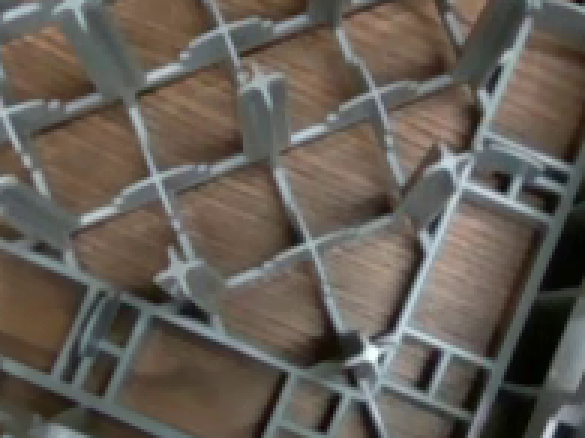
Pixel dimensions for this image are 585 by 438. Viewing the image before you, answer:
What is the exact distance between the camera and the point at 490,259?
33.0cm

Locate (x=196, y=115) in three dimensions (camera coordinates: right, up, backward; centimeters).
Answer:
(-3.3, 3.5, -34.2)

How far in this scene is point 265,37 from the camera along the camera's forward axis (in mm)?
339

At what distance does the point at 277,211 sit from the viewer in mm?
337

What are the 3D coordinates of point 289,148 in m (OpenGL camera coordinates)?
(-0.001, 0.023, -0.334)

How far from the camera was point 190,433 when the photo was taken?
32.1 centimetres

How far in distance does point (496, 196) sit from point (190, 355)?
0.379ft

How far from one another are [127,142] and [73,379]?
8.2cm

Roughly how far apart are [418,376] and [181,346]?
8.0cm

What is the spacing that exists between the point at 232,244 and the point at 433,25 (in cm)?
10.5

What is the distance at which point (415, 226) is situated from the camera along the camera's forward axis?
322 millimetres

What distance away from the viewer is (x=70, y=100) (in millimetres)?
342

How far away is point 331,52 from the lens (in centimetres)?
34.4

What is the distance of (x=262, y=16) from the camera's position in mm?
349

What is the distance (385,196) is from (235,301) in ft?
0.206

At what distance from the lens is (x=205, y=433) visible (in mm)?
324

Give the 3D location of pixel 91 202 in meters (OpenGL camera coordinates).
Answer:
(-0.068, 0.005, -0.338)
